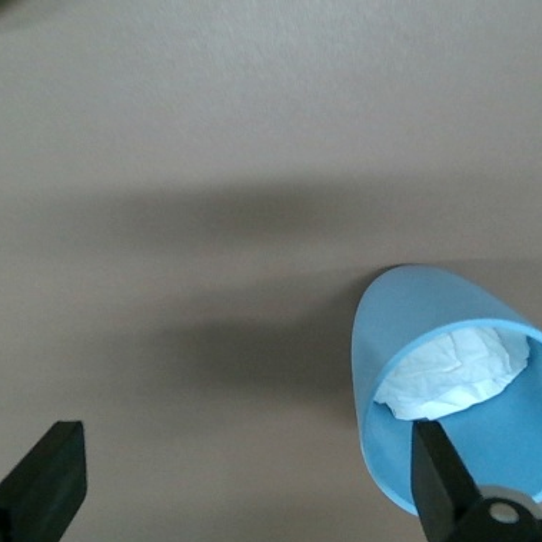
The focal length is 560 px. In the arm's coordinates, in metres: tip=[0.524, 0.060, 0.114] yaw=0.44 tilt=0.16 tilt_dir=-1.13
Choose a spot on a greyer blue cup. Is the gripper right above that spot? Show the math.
Greyer blue cup: at (519, 439)
Where the gripper would land: (264, 288)
Error right in the picture ≈ 0.102 m
Error up in the picture ≈ -0.035 m
Picture right, in the arm's axes = (cos(yaw), sin(yaw)) = (cos(0.44), sin(0.44)) = (0.905, 0.426)
Picture up, in the arm's axes = (-sin(yaw), cos(yaw)) = (-0.426, 0.905)
Move = error right × picture right + error up × picture up = 0.102 × (0.905, 0.426) + (-0.035) × (-0.426, 0.905) = (0.107, 0.012) m
New position = tip + move = (0.524, 0.060) + (0.107, 0.012) = (0.631, 0.072) m
Distance to move = √(0.107² + 0.012²) = 0.108 m
Lined up (within 0.02 m)? 0.108 ≥ 0.02, so no
